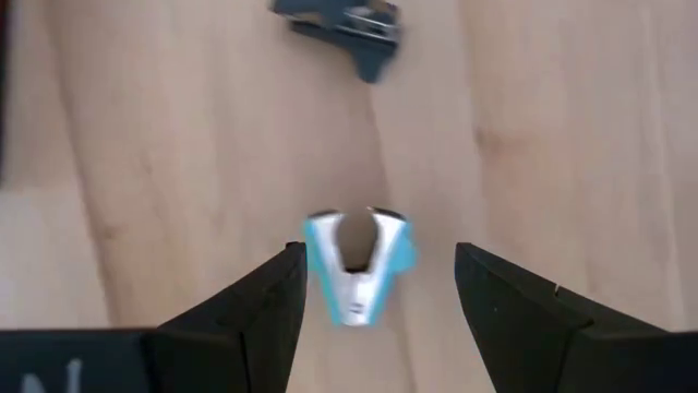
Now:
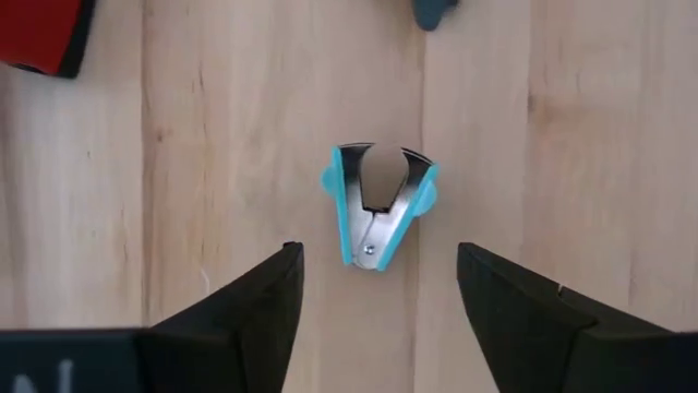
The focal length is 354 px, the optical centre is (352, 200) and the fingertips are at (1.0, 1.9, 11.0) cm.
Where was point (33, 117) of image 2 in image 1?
out of view
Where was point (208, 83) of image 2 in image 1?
[155, 168]
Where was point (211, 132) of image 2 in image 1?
[166, 217]
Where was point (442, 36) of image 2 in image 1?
[386, 88]
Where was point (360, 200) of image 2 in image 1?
[339, 264]
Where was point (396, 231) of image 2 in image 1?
[379, 287]
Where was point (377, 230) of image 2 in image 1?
[361, 290]
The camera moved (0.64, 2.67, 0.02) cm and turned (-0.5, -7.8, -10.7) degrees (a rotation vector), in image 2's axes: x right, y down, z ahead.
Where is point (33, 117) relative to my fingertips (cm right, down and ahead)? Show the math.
Match in image 1: out of view, so can't triangulate
Depth by eye ≈ 18.1 cm
Right of the camera ≈ -16.5 cm
Down from the camera ≈ -4.3 cm
Offset = (right, down, depth) − fingertips = (-16.5, -4.3, 18.1) − (1.0, 1.9, 11.0) = (-17.5, -6.2, 7.1) cm
Between the fingers? no
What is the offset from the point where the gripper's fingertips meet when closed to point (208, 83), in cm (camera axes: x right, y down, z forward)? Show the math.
Match in image 1: (155, 168)
Lens distortion: small
Corrected for the turn = (155, 168) rotated by (0.5, 7.8, 10.7) degrees = (222, 137)
Disparity in y = 137 − 83 = 54 px
Pixels from centre = 137 − 200 = -63 px
Depth = (focal length × move down − pixels from centre × move ahead) ÷ disparity = (354 × 2.67 − (-63) × 0.02) ÷ 54 = (945.18 − (-1.26)) ÷ 54 = 946.44 ÷ 54 = 17.5 cm
Right of the camera = (x − centre x) × depth ÷ focal length = (208 − 352) × 17.5 ÷ 354 = -7.1 cm
Down from the camera = (y − centre y) × depth ÷ focal length = (83 − 200) × 17.5 ÷ 354 = -5.8 cm
Offset = (right, down, depth) − fingertips = (-7.1, -5.8, 17.5) − (1.0, 1.9, 11.0) = (-8.1, -7.7, 6.5) cm
Between the fingers? no
